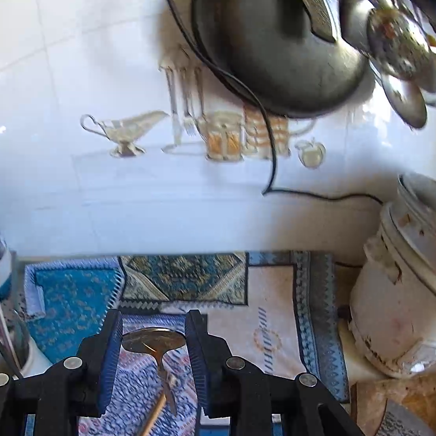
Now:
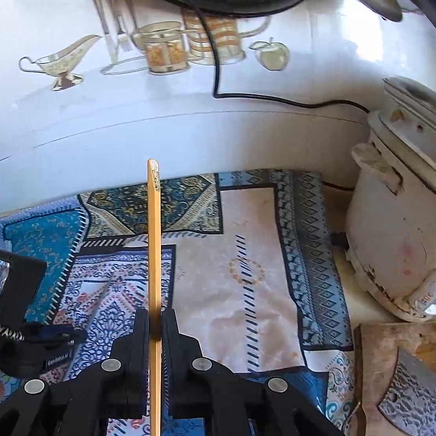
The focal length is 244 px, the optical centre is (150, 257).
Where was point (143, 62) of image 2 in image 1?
[202, 147]
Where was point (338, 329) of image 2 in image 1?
[338, 387]
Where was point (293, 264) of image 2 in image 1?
[305, 334]
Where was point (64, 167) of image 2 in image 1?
[109, 228]
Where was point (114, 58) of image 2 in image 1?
[177, 139]
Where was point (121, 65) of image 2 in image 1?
[182, 147]
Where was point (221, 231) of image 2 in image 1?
[246, 303]
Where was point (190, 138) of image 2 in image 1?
[231, 221]
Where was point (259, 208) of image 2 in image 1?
[280, 285]
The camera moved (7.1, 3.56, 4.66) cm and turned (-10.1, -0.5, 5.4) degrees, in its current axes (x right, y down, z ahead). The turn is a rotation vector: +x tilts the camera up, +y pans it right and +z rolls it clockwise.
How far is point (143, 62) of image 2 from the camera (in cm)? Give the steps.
In image 1: (202, 147)
Lens distortion: too large to triangulate
Estimated depth ≈ 24.3 cm
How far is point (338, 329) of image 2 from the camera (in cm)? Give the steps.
In image 1: (338, 387)
Lens distortion: too large to triangulate
Estimated depth ≈ 23.4 cm
